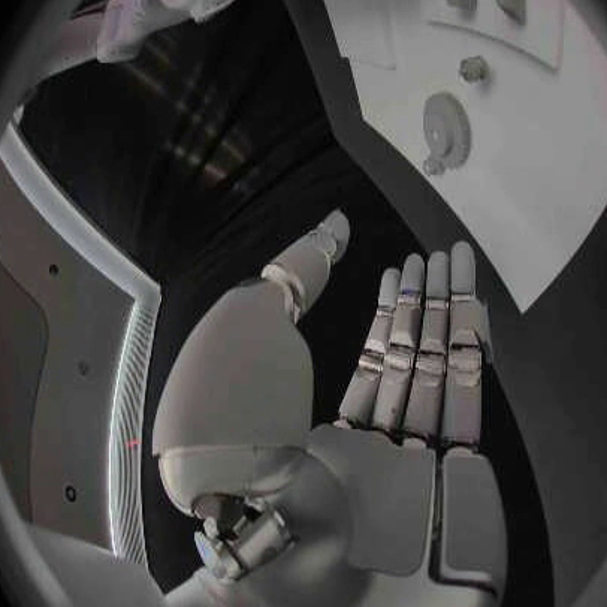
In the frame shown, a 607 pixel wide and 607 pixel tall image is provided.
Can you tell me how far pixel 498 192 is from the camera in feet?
0.36

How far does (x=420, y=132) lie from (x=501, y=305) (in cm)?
20.0

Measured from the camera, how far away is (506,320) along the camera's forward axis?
0.16 meters

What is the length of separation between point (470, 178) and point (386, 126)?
201mm

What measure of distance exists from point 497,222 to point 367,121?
1.119 feet

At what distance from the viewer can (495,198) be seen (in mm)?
118

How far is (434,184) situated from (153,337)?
2.10m

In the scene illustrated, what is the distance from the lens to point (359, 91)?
0.30m

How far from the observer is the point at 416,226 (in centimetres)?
35.4

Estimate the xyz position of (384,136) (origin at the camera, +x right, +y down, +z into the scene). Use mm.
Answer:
(146, -253, 310)

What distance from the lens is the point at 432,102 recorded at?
0.13 meters

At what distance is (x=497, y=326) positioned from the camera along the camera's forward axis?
7.32 inches

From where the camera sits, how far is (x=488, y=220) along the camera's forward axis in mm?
140

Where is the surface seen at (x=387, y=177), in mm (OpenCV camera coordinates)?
(187, -234, 400)

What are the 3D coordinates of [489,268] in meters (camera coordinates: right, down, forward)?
(0.215, -0.035, 0.170)

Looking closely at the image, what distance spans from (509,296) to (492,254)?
44 millimetres

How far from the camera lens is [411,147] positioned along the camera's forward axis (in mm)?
234

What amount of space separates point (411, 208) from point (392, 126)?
0.14m
